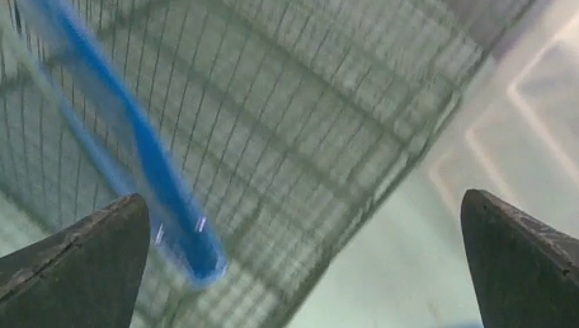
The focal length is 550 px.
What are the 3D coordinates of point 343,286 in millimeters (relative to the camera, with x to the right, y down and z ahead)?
(46, 103, 464)

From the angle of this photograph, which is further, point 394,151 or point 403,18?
point 403,18

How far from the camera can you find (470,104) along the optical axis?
18.74 inches

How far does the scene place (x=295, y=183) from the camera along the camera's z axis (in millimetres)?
503

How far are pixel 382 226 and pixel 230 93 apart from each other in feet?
0.641

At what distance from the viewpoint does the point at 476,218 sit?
0.439 feet

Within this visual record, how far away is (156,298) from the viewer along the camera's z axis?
409mm

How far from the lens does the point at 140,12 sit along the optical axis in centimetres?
55.6

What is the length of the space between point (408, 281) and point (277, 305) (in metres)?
0.125

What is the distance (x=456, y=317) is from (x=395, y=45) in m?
0.331

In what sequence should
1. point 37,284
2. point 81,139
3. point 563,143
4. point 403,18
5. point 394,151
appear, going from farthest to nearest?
1. point 403,18
2. point 394,151
3. point 563,143
4. point 81,139
5. point 37,284

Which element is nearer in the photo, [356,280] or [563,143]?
[563,143]

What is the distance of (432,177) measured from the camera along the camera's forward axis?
0.542 meters

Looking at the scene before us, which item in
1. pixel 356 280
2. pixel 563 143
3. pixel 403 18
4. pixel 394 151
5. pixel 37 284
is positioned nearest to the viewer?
pixel 37 284

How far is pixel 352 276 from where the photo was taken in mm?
472

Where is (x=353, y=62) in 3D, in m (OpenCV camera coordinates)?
(0.073, -0.115, 0.613)

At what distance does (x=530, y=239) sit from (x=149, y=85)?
45.2 cm

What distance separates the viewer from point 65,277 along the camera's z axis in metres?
0.101

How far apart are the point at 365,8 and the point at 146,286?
0.441m

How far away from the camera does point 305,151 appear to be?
20.71 inches

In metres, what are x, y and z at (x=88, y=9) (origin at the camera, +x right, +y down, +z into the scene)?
(-0.187, -0.144, 0.507)

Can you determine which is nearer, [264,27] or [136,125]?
[136,125]

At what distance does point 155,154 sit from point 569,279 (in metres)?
0.218
